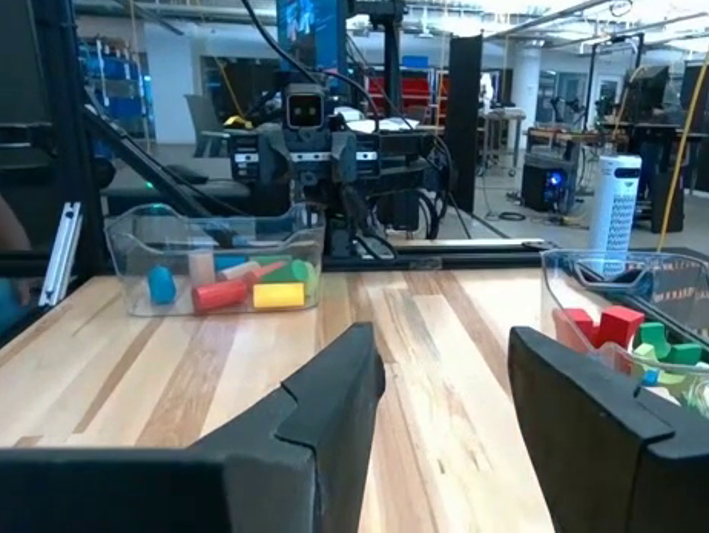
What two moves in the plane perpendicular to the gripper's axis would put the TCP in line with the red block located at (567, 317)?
right 15.3cm; down 16.6cm
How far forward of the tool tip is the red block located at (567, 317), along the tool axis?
33.9cm
